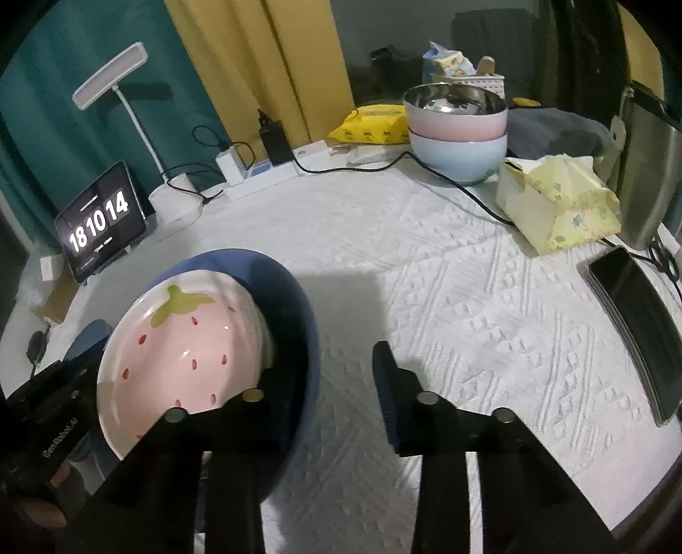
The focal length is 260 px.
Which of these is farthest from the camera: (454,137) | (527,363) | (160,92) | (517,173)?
(160,92)

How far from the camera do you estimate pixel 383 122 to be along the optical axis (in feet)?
1.070

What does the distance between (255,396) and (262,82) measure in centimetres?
45.1

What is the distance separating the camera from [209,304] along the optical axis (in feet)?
0.478

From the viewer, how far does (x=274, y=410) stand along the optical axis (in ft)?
0.236

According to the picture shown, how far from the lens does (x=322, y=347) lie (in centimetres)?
18.6

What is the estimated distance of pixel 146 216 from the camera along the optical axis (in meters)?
0.457

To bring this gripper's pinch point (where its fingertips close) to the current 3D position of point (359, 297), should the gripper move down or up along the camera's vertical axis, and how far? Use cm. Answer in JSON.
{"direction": "up", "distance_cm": 2.1}

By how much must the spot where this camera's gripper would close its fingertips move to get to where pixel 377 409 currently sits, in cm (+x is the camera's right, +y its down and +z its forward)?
(2.3, 4.5, 1.6)

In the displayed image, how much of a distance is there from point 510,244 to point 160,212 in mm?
533

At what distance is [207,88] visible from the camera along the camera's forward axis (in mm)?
320

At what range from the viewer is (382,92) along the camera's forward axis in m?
0.552

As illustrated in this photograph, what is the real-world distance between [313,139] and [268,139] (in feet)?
0.317

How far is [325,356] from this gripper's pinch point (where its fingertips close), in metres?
0.055

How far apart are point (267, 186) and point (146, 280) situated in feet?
0.803

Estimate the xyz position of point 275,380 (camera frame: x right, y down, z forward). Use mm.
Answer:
(-22, 36, 86)

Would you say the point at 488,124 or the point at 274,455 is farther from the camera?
the point at 488,124

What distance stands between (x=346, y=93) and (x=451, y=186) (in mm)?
248

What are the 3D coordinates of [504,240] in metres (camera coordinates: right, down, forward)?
(0.149, -0.033, 0.201)

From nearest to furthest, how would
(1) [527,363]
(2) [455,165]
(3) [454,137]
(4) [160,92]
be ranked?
(1) [527,363], (3) [454,137], (2) [455,165], (4) [160,92]

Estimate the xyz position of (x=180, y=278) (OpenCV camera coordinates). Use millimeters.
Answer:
(-99, 1, 144)

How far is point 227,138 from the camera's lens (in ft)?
1.402

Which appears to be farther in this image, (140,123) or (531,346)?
(140,123)

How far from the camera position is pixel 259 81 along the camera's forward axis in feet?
1.081

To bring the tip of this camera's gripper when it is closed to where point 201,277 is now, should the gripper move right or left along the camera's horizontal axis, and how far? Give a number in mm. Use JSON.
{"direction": "left", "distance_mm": 83}

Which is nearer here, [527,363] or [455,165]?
[527,363]

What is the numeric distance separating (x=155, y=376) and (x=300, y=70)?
0.427 meters
